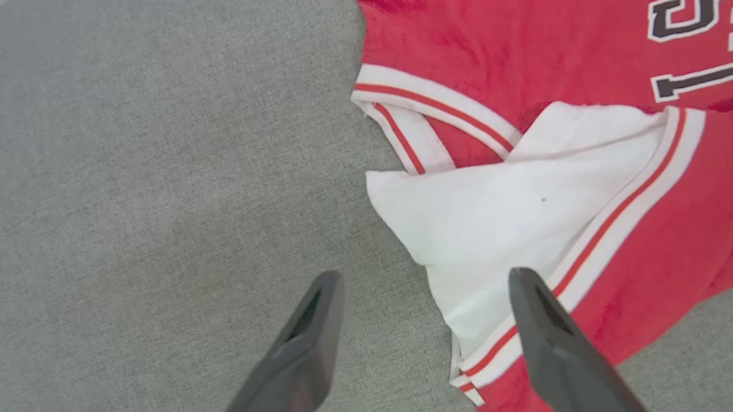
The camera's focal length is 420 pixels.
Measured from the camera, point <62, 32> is twenty-eight centimetres away.
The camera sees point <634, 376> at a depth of seventeen centimetres.
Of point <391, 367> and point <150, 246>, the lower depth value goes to point <391, 367>.
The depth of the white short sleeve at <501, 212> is nineteen centimetres.
